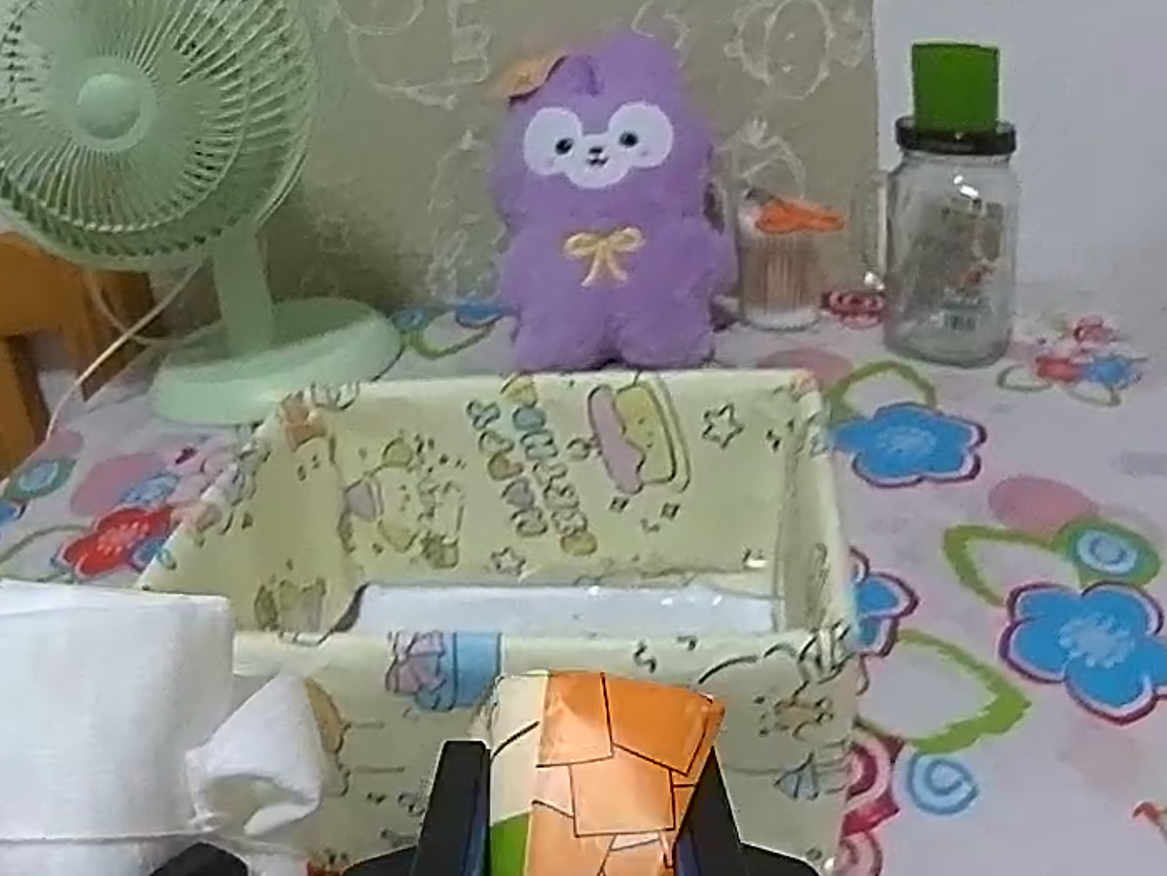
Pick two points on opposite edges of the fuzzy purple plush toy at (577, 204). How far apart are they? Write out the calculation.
Real size ≈ 12.6 cm
Edges: (499, 211), (704, 195)
Size in pixels = √((704 - 499)² + (211 - 195)²) = 206 px
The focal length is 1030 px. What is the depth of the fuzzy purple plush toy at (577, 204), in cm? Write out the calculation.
Distance = focal length · real size / size in pixels = 1030 · 12.6 / 206 = 63.0 cm
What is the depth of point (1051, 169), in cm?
64.1
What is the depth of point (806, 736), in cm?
23.9
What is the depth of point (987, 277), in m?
0.55
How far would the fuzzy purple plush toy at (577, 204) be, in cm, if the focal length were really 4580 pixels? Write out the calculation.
Distance = focal length · real size / size in pixels = 4580 · 12.6 / 206 = 280.1 cm
